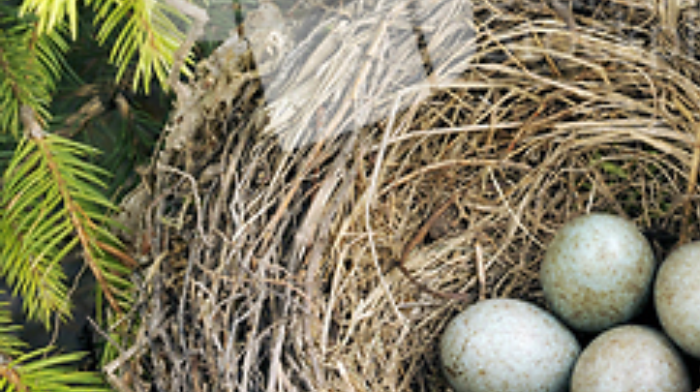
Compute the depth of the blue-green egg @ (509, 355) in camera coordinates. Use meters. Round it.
0.32 m
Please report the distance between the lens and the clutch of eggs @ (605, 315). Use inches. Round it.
13 in
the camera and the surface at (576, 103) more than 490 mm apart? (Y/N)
N
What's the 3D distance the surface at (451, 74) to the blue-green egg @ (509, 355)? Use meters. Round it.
0.06 m
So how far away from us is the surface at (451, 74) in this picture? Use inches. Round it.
13 in
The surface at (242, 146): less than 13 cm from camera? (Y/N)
N
